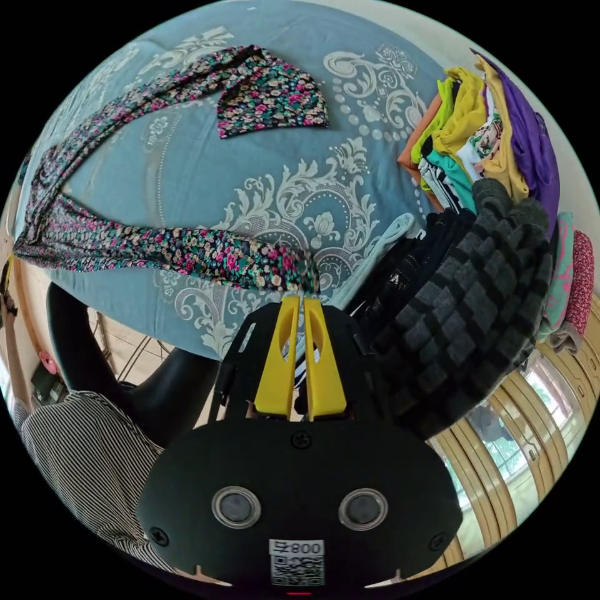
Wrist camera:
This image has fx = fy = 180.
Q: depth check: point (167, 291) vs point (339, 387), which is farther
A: Point (167, 291).
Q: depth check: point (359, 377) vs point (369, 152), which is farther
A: Point (369, 152).
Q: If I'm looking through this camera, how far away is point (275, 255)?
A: About 218 millimetres.
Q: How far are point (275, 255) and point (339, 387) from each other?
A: About 186 millimetres.
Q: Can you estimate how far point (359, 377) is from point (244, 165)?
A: About 248 millimetres.
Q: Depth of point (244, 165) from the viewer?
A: About 171 millimetres.
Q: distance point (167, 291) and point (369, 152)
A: About 363 millimetres.
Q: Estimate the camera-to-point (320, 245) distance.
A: About 237 millimetres.
